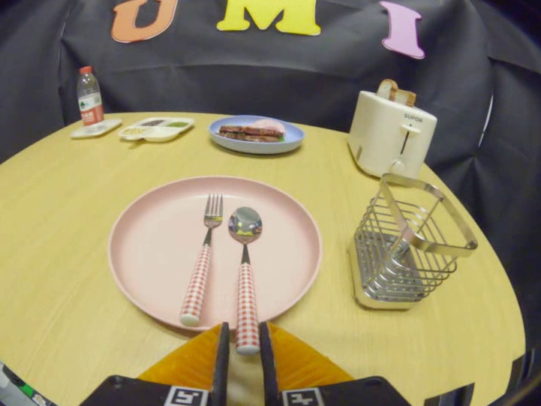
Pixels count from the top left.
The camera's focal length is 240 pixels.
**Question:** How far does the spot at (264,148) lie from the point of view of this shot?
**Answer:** 0.421 metres

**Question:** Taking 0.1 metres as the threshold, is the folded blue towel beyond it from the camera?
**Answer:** I can't answer that: there isn't a folded blue towel in the photo.

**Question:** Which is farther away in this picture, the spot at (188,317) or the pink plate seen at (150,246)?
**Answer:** the pink plate seen at (150,246)

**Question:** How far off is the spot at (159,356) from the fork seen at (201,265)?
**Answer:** 0.092 metres

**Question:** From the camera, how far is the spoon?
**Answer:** 0.182 metres

